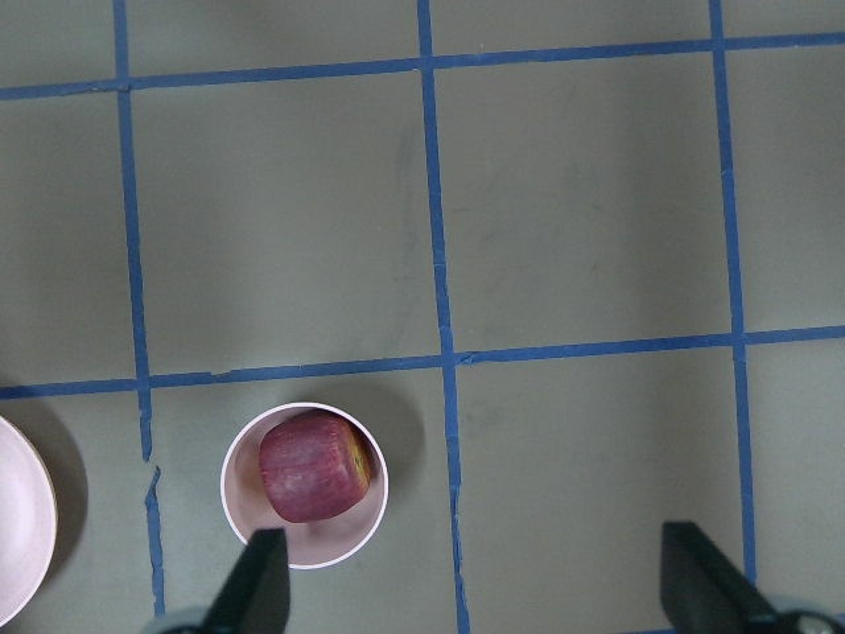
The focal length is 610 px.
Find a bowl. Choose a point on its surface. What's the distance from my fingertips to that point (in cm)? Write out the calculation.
Where the fingertips would meet: at (470, 539), depth ≈ 16.0 cm
Bowl: at (318, 544), depth ≈ 45.8 cm
Forward = object depth − fingertip depth = 45.8 − 16.0 = 29.8 cm
Right of the fingertips ≈ -9.1 cm
Down from the fingertips ≈ 11.1 cm
Distance = √(forward² + right² + down²) = √(29.8² + (-9.1)² + 11.1²) = 33.1 cm
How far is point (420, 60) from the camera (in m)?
0.48
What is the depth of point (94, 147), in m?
0.48
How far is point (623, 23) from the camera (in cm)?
48.7
